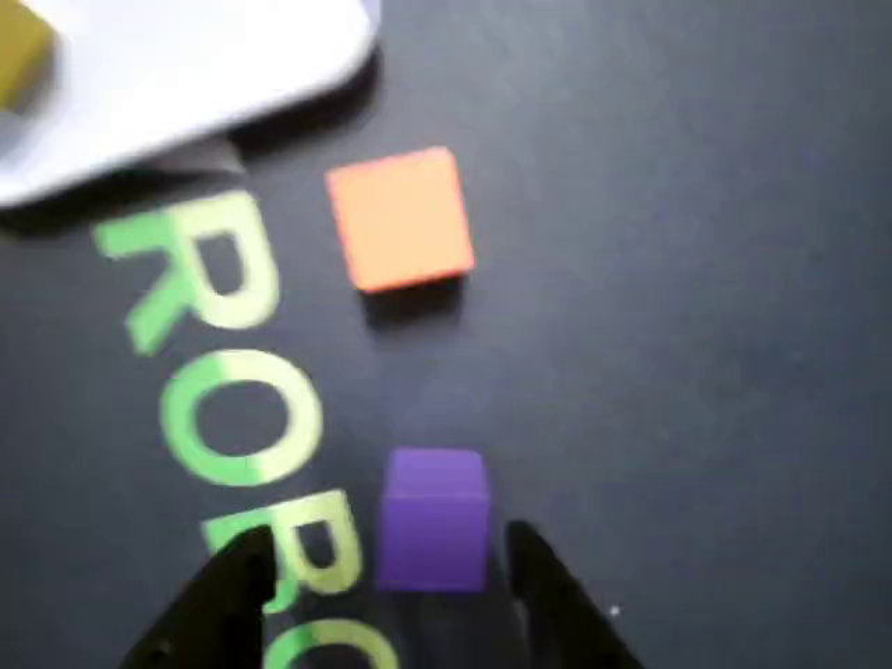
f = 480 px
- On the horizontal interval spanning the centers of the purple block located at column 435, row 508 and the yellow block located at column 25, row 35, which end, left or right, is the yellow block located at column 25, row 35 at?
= left
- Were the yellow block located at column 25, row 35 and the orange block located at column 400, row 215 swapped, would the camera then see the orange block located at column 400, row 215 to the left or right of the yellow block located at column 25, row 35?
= left
